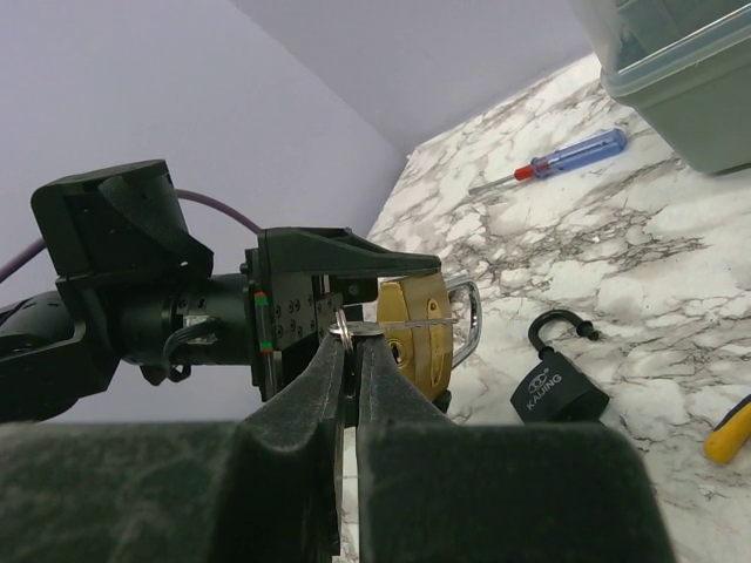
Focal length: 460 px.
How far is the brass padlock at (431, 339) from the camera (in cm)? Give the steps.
Real span ≈ 5.0 cm
Endpoints: (424, 277), (439, 395)
Span in pixels = √((439 - 424)² + (395 - 277)²) = 119 px
Distance from the camera = focal length × real span / span in pixels = 460 × 5.0 / 119 = 19.3 cm
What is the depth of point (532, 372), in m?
0.333
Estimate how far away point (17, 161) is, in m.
0.595
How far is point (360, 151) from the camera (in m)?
0.887
